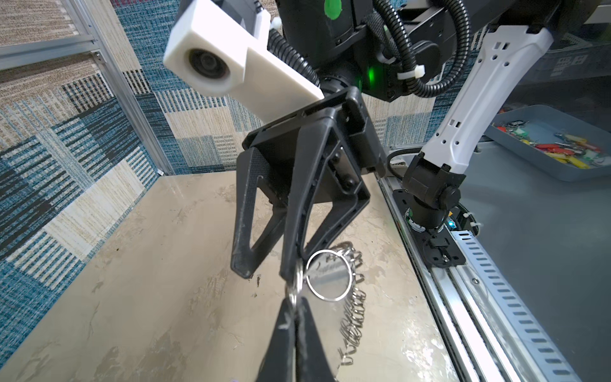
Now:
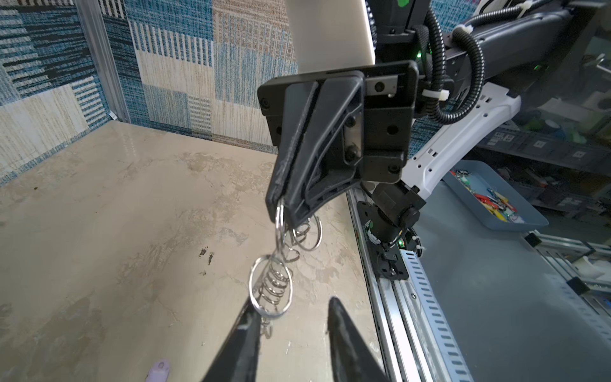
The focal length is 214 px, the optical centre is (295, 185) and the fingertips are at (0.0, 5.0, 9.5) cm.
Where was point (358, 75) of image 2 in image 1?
[327, 115]
